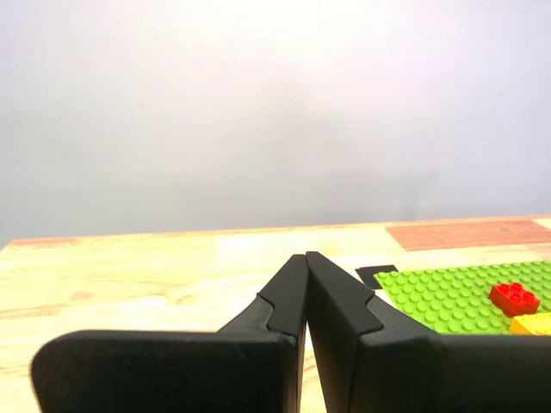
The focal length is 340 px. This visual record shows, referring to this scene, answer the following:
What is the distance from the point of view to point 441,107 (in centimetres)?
104.9

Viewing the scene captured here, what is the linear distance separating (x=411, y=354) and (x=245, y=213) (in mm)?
1062

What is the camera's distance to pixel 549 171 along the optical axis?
3.948 ft

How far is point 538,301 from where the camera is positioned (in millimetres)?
355

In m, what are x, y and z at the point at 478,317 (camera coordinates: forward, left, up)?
(0.359, -0.219, -0.119)

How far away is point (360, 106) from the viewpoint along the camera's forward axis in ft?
3.312

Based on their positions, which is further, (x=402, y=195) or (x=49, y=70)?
(x=402, y=195)

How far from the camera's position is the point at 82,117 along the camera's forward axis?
900 mm

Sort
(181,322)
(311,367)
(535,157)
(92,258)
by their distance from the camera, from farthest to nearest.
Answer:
1. (535,157)
2. (92,258)
3. (181,322)
4. (311,367)

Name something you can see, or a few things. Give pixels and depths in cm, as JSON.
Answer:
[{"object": "green studded baseplate", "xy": [448, 297], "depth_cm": 38.7}]

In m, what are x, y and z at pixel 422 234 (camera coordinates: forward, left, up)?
(0.533, -0.236, -0.045)

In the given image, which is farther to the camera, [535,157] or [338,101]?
[535,157]

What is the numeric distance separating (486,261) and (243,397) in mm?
523

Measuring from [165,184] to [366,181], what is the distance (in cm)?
63.8

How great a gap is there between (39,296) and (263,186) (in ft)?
2.458

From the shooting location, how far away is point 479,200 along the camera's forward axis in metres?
1.214

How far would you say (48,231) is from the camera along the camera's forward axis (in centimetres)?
101.3

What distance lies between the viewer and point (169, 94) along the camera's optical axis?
0.913 m
